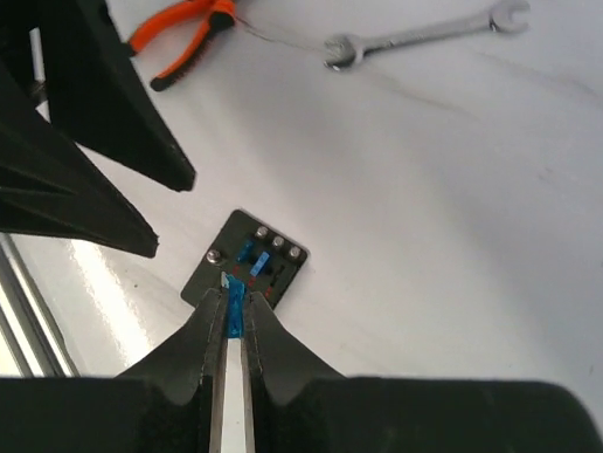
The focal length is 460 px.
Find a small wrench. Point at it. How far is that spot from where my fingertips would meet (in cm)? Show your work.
Where the fingertips would meet: pixel (225, 300), depth ~ 14.9 cm
Small wrench: pixel (347, 48), depth ~ 37.5 cm
Forward = object depth - fingertip depth = 37.5 - 14.9 = 22.6 cm
Right of the fingertips ~ 9.2 cm
Down from the fingertips ~ -17.8 cm
Distance = sqrt(forward**2 + right**2 + down**2) = sqrt(22.6**2 + 9.2**2 + (-17.8)**2) = 30.2 cm
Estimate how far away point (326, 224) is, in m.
0.364
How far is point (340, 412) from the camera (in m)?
0.032
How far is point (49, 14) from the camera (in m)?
0.153
